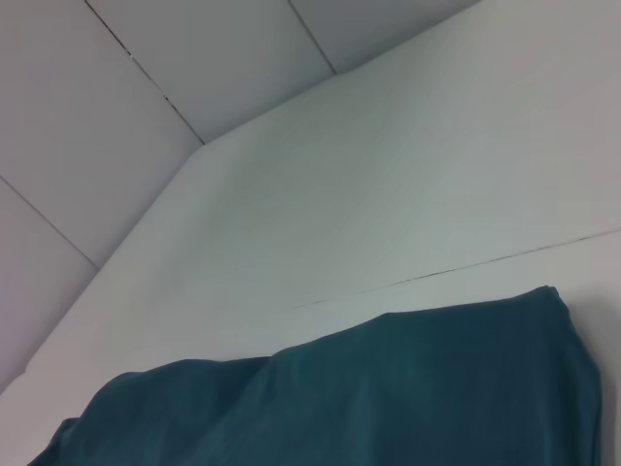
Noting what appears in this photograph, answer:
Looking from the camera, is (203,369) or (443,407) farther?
(203,369)

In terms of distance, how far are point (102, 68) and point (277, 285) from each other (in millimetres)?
740

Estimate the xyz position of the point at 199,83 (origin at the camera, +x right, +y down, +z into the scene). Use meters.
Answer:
(-0.231, -0.301, 1.171)

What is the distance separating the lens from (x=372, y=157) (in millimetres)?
699

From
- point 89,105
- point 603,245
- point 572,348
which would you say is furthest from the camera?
point 89,105

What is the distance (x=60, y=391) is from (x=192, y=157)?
625 mm

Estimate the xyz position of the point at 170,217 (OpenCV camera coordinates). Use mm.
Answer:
(-252, -30, 1018)

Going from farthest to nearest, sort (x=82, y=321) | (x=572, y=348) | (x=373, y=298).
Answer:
(x=82, y=321) → (x=373, y=298) → (x=572, y=348)

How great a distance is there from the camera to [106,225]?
108.5 cm

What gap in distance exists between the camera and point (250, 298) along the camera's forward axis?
62.2 centimetres

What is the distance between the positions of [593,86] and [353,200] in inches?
10.02

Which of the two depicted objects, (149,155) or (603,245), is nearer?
(603,245)

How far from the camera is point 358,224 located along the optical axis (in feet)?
1.963

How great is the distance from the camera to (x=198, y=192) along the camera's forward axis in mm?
1031

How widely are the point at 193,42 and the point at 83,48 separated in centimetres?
20.4

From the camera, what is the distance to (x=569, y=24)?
64.5 cm

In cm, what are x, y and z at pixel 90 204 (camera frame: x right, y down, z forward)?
(-40.6, -5.6, 106.8)

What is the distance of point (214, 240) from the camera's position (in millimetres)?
812

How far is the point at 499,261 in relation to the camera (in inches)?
16.99

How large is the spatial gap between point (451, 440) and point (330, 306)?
20.7 cm

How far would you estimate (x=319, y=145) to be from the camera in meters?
0.838

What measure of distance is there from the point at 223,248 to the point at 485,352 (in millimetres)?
473

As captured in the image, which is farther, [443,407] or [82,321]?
[82,321]
